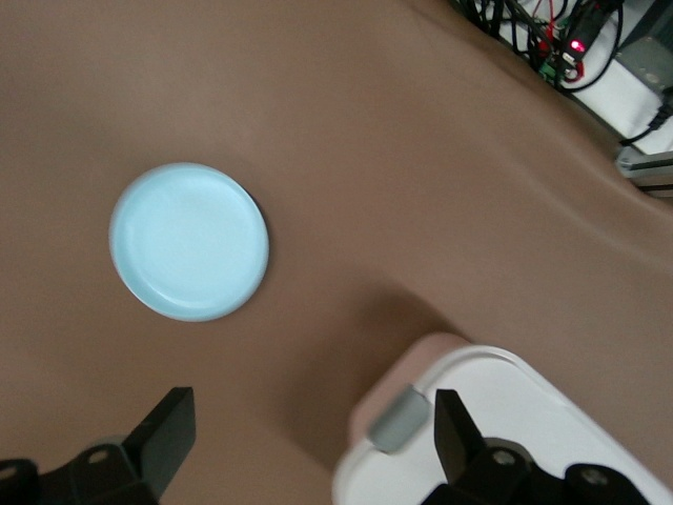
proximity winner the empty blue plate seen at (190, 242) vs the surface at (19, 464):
surface at (19, 464)
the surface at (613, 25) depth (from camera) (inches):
18.8
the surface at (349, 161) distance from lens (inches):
19.8
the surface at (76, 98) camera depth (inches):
18.9
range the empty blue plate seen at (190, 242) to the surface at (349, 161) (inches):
8.6
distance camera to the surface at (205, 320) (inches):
19.8
